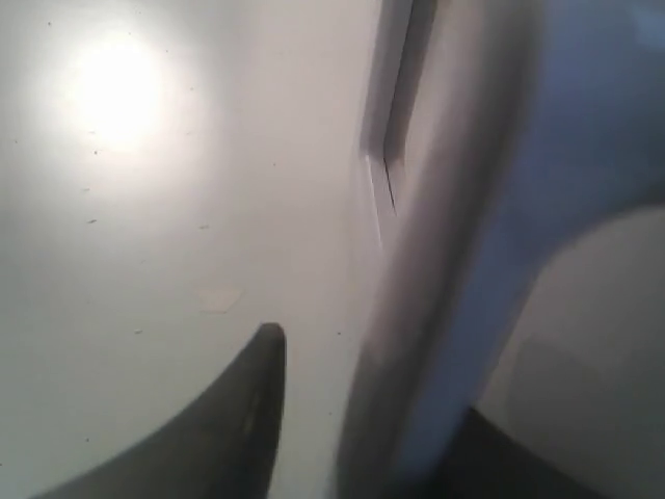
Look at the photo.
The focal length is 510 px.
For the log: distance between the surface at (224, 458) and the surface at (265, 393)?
23 millimetres.
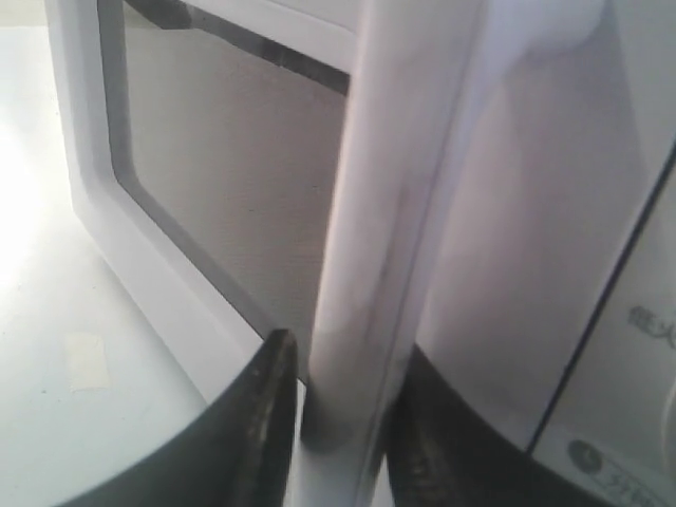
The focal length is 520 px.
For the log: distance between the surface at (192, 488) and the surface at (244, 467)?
8 millimetres.
